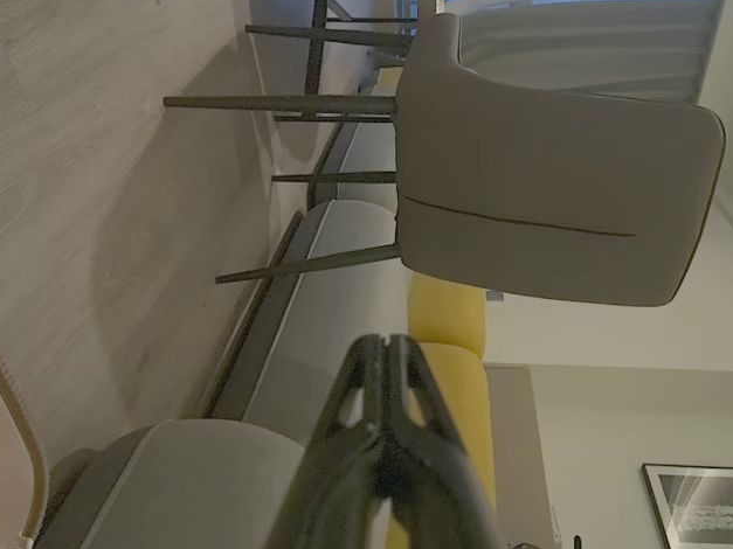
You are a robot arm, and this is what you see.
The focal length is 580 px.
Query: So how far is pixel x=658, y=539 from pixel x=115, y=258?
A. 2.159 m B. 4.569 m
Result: A
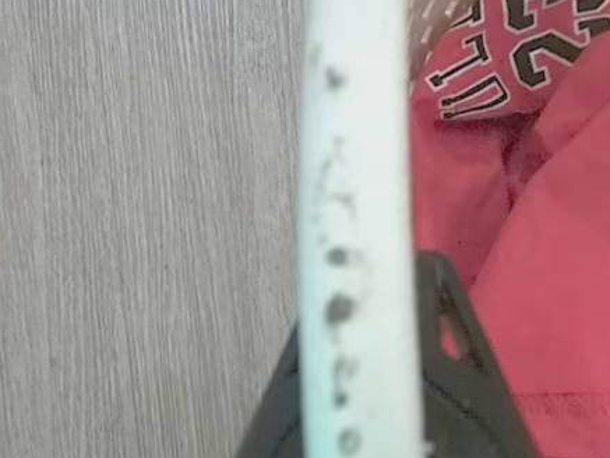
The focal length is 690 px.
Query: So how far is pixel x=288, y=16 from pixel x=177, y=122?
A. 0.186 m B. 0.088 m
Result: B
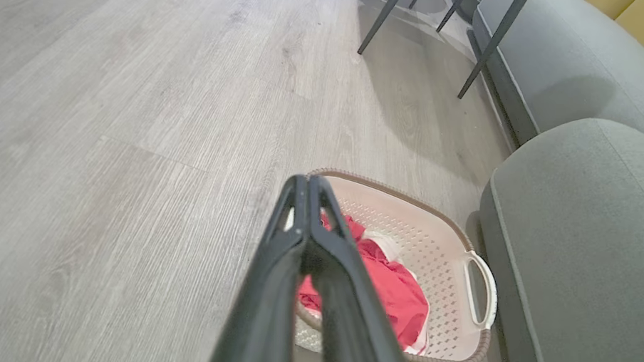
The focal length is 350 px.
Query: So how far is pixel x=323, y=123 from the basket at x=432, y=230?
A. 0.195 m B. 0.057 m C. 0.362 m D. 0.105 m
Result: C
